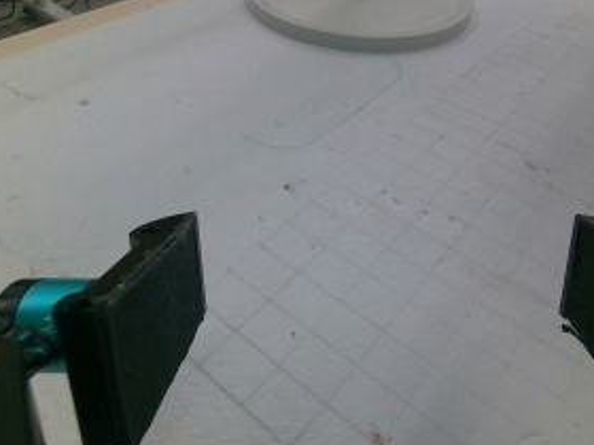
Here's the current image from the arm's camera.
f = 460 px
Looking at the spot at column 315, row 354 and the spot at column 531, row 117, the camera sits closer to the spot at column 315, row 354.
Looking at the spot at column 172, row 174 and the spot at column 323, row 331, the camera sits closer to the spot at column 323, row 331.
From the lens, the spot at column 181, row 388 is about 17.6 cm away.
